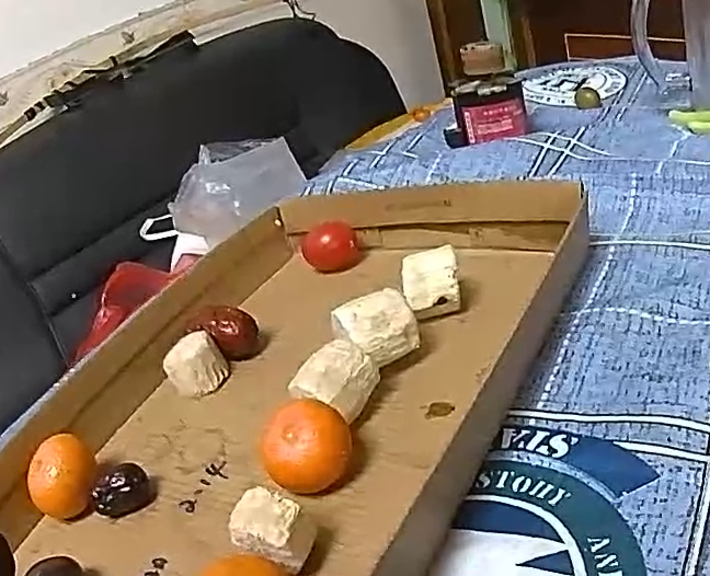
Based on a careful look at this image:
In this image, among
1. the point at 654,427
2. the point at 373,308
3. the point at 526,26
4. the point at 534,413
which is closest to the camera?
the point at 654,427

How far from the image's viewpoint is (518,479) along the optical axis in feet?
0.714

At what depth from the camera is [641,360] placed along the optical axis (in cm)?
25.5

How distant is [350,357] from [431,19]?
1.486 m

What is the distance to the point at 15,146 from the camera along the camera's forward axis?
3.714ft

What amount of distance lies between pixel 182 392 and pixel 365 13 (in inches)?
61.41

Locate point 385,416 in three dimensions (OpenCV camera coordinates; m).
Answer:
(0.012, 0.051, 0.265)

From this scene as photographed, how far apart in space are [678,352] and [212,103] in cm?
117.1

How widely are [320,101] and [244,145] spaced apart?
385 millimetres

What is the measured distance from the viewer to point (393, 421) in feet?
0.860

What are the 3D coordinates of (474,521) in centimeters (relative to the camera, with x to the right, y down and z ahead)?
(3.8, 7.6, 20.6)

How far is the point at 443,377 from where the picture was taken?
27.9cm

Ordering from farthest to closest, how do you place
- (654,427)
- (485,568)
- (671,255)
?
1. (671,255)
2. (654,427)
3. (485,568)

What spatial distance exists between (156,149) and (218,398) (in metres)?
0.993

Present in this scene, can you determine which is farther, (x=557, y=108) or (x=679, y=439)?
(x=557, y=108)

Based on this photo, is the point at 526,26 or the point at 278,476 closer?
the point at 278,476

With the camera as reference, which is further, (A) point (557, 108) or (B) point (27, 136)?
(B) point (27, 136)

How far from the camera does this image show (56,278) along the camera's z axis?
1.075m

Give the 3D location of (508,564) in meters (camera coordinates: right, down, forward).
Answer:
(0.045, 0.083, 0.187)

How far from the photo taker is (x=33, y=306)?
1044mm

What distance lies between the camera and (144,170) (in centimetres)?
118.8

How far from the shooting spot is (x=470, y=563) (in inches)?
7.56

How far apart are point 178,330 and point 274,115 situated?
103.0 centimetres
